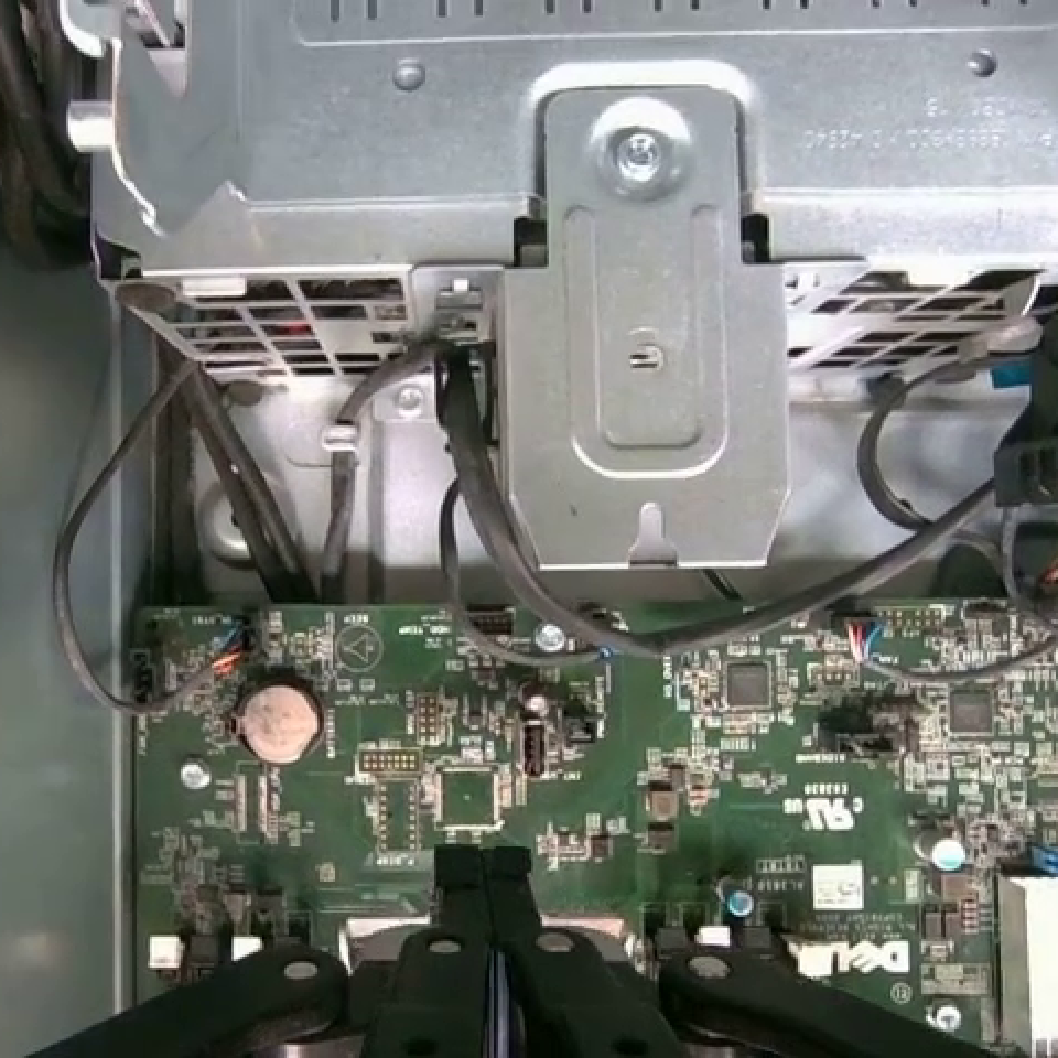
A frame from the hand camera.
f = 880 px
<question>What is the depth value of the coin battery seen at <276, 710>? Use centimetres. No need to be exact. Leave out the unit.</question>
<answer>23</answer>
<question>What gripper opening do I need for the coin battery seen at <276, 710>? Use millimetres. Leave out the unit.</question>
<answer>22</answer>
